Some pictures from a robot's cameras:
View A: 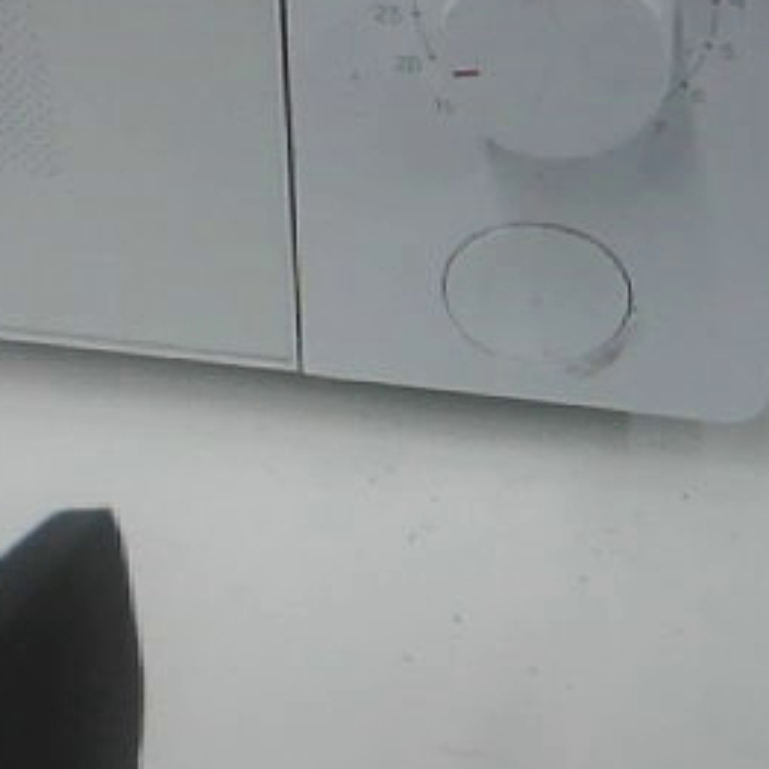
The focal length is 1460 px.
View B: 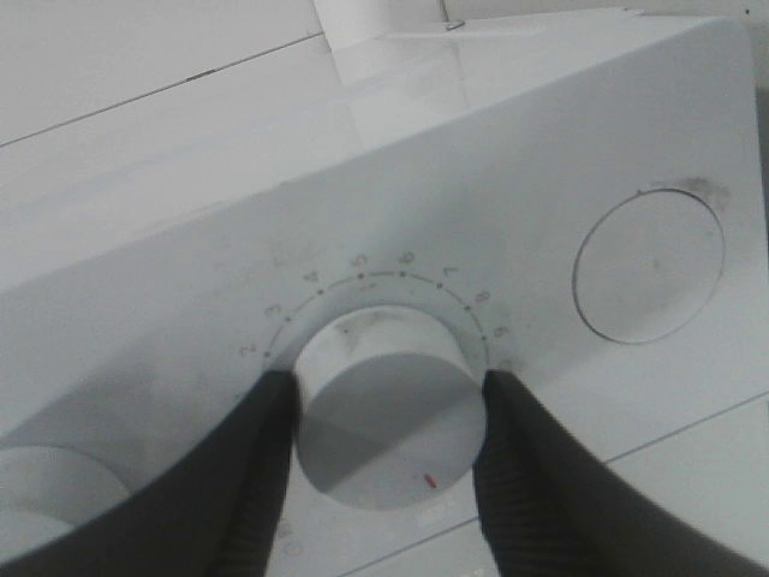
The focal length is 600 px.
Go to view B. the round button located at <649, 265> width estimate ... 3.4 centimeters
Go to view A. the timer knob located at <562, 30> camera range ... 21.9 centimeters
